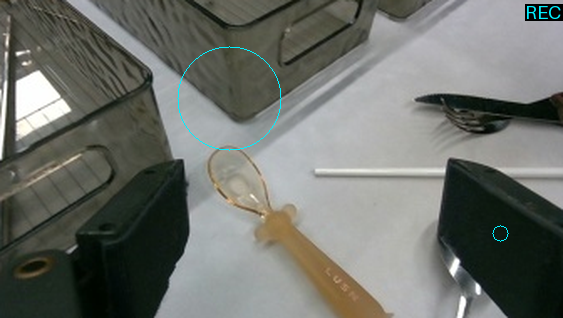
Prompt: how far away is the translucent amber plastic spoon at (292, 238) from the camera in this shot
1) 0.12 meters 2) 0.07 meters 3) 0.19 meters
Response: 3)

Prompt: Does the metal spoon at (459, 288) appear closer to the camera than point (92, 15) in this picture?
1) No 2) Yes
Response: 2)

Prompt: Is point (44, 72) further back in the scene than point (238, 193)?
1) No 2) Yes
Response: 2)

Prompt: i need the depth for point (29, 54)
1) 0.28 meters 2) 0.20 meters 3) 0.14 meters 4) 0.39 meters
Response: 1)

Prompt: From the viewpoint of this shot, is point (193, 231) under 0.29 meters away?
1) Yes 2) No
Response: 1)

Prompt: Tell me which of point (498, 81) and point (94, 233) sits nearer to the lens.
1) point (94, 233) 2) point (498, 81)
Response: 1)

